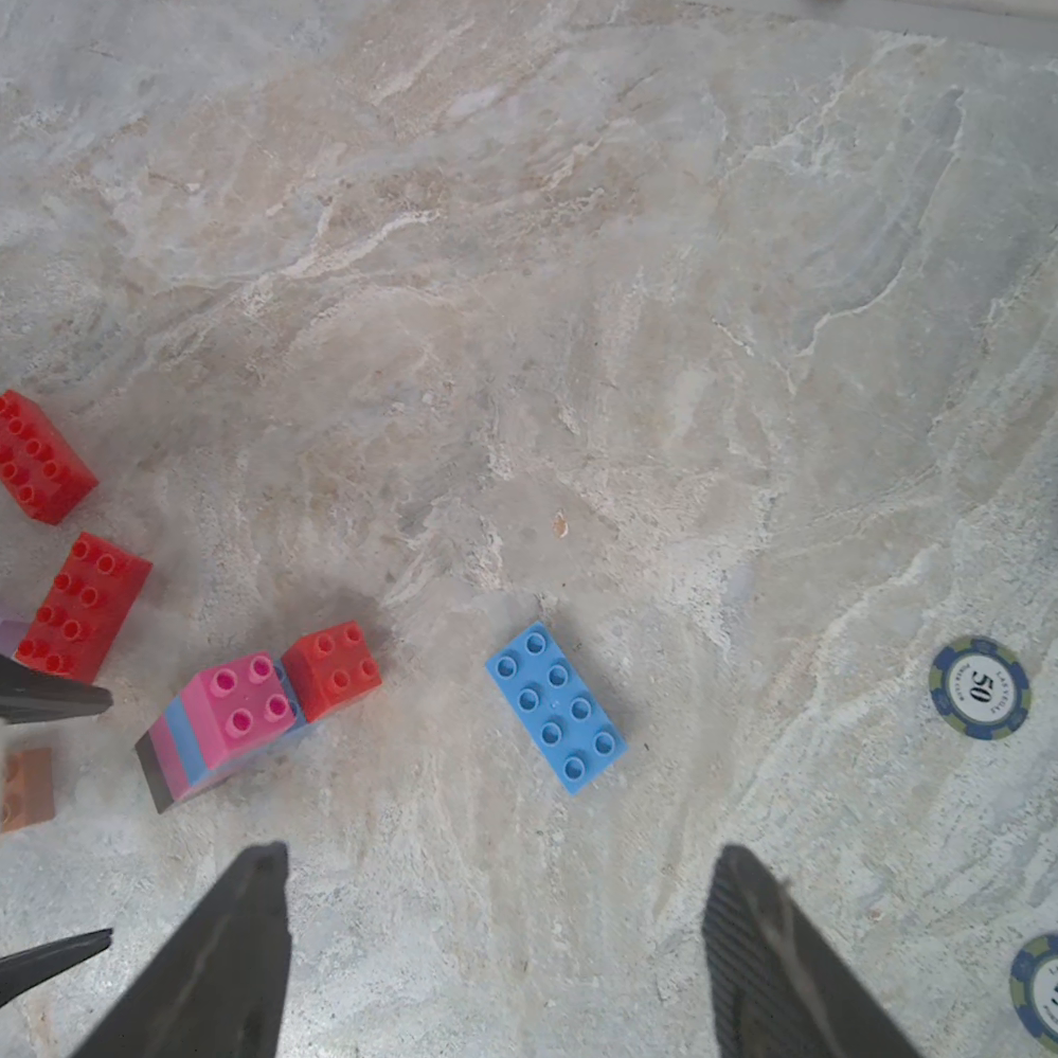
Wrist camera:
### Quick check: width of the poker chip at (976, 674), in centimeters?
about 4.1 cm

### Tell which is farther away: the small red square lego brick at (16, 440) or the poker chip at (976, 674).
the small red square lego brick

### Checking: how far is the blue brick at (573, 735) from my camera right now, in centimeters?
about 30.9 cm

